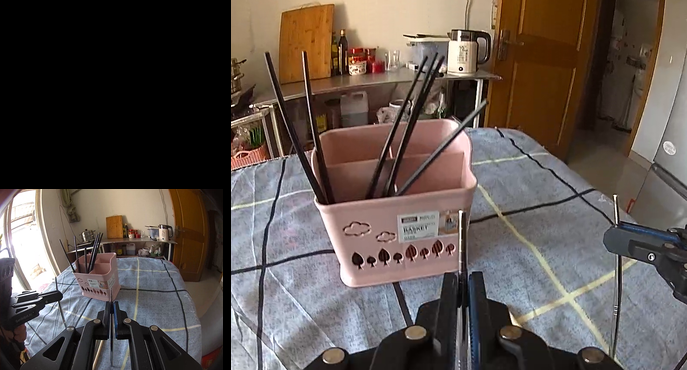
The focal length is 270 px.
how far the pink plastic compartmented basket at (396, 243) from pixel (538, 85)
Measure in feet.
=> 5.2 ft
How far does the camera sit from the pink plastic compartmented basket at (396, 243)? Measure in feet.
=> 0.8 ft
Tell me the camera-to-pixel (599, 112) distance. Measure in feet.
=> 10.4 ft
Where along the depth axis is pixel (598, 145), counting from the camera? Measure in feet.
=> 8.9 ft
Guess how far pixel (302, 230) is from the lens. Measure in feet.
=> 1.0 ft
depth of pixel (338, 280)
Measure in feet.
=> 0.9 ft
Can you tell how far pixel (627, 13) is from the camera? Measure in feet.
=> 7.9 ft
